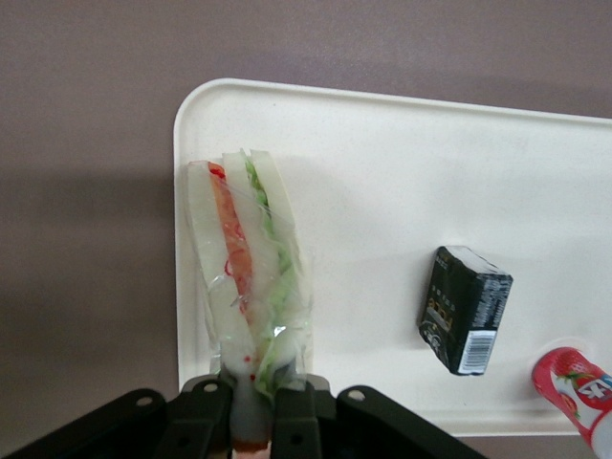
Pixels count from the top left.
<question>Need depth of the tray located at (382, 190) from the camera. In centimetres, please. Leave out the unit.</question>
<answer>25.4</answer>
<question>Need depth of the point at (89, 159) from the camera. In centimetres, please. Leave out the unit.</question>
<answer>23.2</answer>
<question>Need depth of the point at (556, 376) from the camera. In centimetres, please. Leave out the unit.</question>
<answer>29.9</answer>
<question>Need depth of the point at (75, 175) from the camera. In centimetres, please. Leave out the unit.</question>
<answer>23.4</answer>
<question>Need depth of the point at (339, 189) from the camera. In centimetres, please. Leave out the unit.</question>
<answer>25.1</answer>
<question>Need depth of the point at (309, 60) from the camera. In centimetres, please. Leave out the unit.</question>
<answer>22.7</answer>
